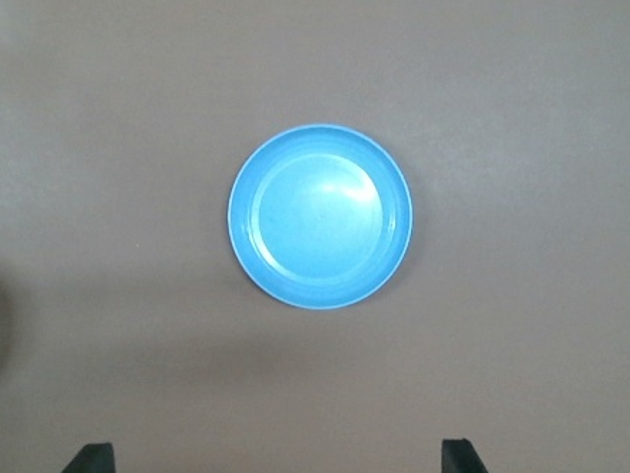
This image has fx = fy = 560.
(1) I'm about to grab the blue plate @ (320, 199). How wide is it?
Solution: about 0.197 metres
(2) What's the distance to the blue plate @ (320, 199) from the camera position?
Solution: about 0.607 metres
